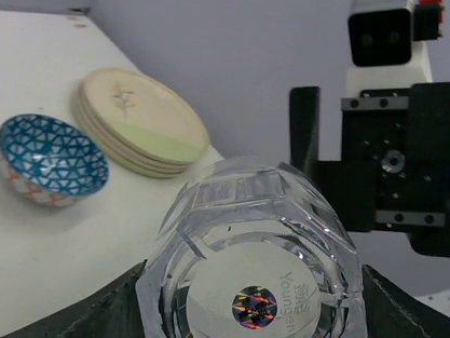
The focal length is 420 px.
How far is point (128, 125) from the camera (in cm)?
60.8
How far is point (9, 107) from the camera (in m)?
0.528
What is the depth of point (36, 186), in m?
0.416
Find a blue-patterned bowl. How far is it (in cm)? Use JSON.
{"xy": [51, 163], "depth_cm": 49.9}
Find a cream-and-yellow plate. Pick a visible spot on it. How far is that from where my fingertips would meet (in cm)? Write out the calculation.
Where the fingertips would meet: at (252, 291), depth ≈ 14.8 cm
Cream-and-yellow plate: at (137, 109), depth ≈ 65.0 cm
Forward = object depth − fingertip depth = 65.0 − 14.8 = 50.2 cm
Right of the fingertips ≈ -20.6 cm
Down from the fingertips ≈ -19.8 cm
Distance = √(forward² + right² + down²) = √(50.2² + (-20.6)² + (-19.8)²) = 57.8 cm
